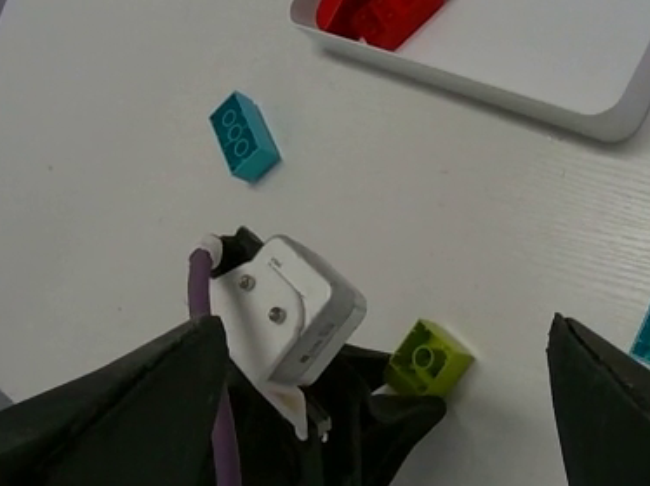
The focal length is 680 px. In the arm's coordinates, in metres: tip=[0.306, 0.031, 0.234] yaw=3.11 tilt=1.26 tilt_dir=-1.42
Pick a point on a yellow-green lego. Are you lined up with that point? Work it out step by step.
Yellow-green lego: pixel (428, 363)
Going straight down, the gripper lands at: (635, 417)
Gap right in the image ≈ -0.103 m
Gap up in the image ≈ 0.032 m
Image right, in the arm's axes = (cos(yaw), sin(yaw)) = (cos(3.11), sin(3.11)) = (-1.000, 0.032)
Image up, in the arm's axes = (-sin(yaw), cos(yaw)) = (-0.032, -1.000)
Move = gap right × image right + gap up × image up = -0.103 × (-1.000, 0.032) + 0.032 × (-0.032, -1.000) = (0.102, -0.035) m
Target = tip + move = (0.306, 0.031) + (0.102, -0.035) = (0.408, -0.004) m
Length of the move = √(0.102² + (-0.035)²) = 0.108 m
Lined up (within 0.02 m)? 0.108 ≥ 0.02, so no
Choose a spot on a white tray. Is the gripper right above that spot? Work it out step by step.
White tray: pixel (563, 21)
Going straight down, the gripper lands at: (635, 417)
Gap right in the image ≈ -0.016 m
Gap up in the image ≈ 0.230 m
Image right, in the arm's axes = (cos(yaw), sin(yaw)) = (cos(3.11), sin(3.11)) = (-1.000, 0.032)
Image up, in the arm's axes = (-sin(yaw), cos(yaw)) = (-0.032, -1.000)
Move = gap right × image right + gap up × image up = -0.016 × (-1.000, 0.032) + 0.230 × (-0.032, -1.000) = (0.009, -0.231) m
Target = tip + move = (0.306, 0.031) + (0.009, -0.231) = (0.315, -0.200) m
Length of the move = √(0.009² + (-0.231)²) = 0.231 m
Lined up (within 0.02 m)? 0.231 ≥ 0.02, so no
